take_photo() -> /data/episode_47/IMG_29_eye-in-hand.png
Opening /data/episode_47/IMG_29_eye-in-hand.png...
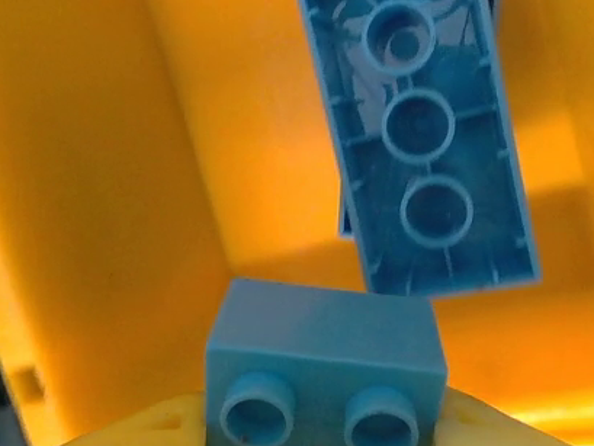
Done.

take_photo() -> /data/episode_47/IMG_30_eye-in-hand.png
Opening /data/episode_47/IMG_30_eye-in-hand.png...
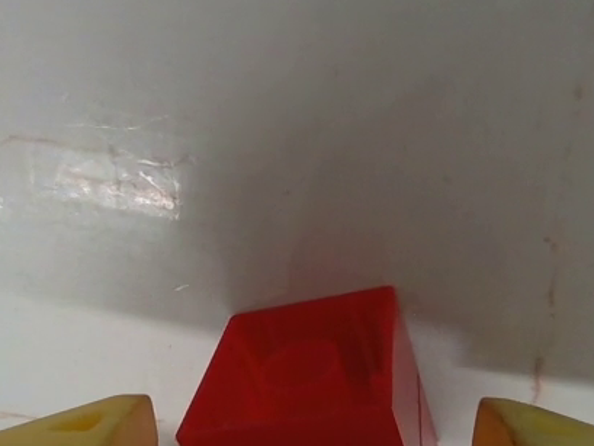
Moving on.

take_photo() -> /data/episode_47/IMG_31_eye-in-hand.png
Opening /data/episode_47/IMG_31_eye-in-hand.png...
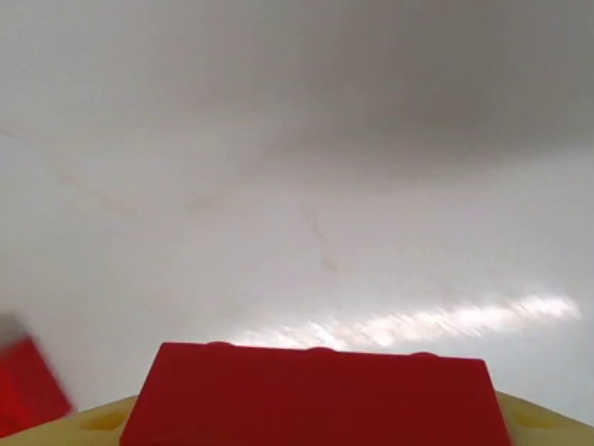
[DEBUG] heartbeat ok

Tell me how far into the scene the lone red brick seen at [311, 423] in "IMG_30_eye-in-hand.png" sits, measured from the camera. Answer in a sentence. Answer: Its depth is about 8.0 cm.
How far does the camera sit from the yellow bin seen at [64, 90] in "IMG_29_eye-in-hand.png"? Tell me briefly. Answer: Roughly 11.8 cm from the viewpoint.
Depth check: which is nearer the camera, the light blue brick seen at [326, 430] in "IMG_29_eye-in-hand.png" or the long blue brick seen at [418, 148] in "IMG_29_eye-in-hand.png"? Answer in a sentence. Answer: The nearer one is the light blue brick.
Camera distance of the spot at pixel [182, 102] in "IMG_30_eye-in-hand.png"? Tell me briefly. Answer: Around 9.4 cm.
